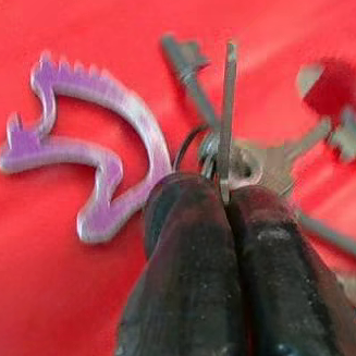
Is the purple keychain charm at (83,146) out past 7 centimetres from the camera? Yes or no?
Yes
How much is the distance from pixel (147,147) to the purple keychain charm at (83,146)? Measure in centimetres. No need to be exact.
2
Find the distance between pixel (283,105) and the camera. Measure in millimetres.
151
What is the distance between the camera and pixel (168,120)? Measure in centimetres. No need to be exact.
14
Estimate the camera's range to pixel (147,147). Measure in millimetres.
136
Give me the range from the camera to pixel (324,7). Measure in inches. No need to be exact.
7
